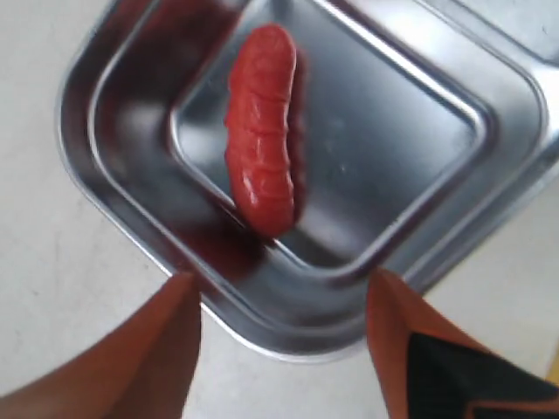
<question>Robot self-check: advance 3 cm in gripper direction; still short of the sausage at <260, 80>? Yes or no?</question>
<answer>Yes.</answer>
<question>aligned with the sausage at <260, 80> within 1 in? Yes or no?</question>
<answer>No.</answer>
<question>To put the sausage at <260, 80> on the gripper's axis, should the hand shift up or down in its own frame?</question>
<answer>Up.</answer>
